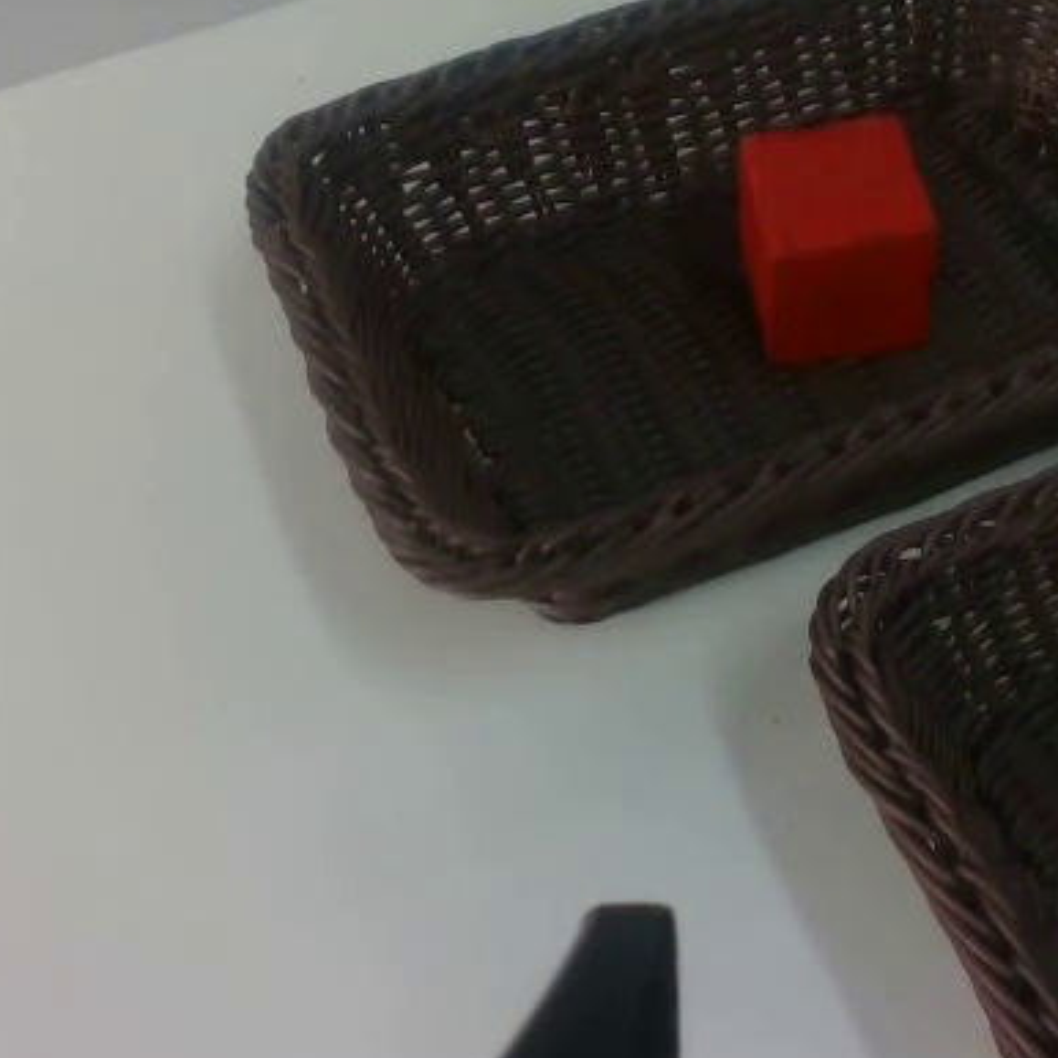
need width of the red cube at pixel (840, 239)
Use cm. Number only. 5.7
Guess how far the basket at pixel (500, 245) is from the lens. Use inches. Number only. 21.5
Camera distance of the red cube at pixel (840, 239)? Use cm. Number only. 47.3
